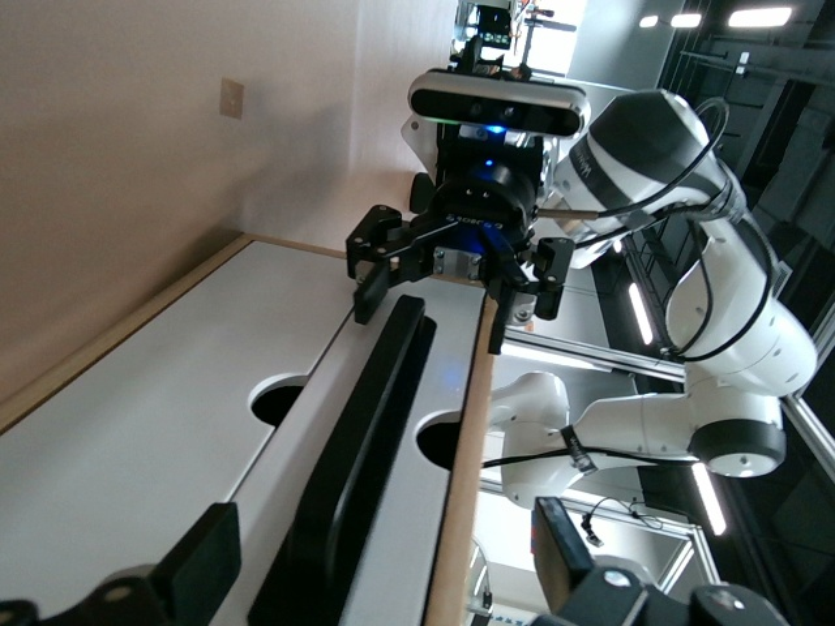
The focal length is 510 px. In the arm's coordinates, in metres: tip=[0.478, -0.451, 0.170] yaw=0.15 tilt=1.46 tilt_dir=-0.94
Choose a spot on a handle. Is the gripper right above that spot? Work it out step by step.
Handle: pixel (359, 457)
Going straight down, the gripper lands at: (335, 497)
Error right in the picture ≈ 0.015 m
Error up in the picture ≈ -0.011 m, ignoring height (the point only appears above the landing spot because of the viewpoint)
Picture right, in the arm's axes = (cos(yaw), sin(yaw)) = (cos(0.15), sin(0.15)) = (0.989, 0.149)
Picture up, in the arm's axes = (-sin(yaw), cos(yaw)) = (-0.149, 0.989)
Move = error right · picture right + error up · picture up = 0.015 · (0.989, 0.149) + (-0.011) · (-0.149, 0.989) = (0.016, -0.009) m
New position = tip + move = (0.478, -0.451) + (0.016, -0.009) = (0.494, -0.460) m
Distance to move = √(0.016² + (-0.009)²) = 0.018 m
Lined up (within 0.02 m)? 0.018 < 0.02, so yes
